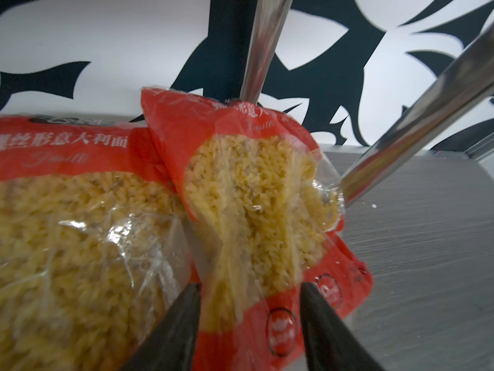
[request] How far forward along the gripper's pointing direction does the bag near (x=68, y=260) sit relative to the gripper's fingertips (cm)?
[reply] 1.4
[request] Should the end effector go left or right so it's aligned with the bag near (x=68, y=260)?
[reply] left
